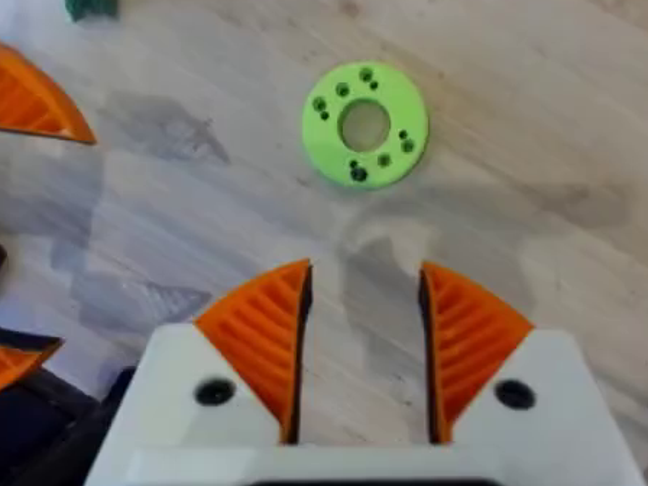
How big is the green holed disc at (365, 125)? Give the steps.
Real size: about 8.8 cm
Edges: (365, 61), (365, 188)
Size in the image = 188 - 61 = 127 px
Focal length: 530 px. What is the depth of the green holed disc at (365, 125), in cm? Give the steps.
Distance from the camera = focal length * real size / size in the image = 530 * 8.8 / 127 = 36.7 cm
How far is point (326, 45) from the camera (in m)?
0.388
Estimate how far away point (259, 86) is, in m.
0.395
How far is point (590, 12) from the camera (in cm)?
37.0
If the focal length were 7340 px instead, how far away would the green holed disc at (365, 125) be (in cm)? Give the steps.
Distance from the camera = focal length * real size / size in the image = 7340 * 8.8 / 127 = 508.6 cm
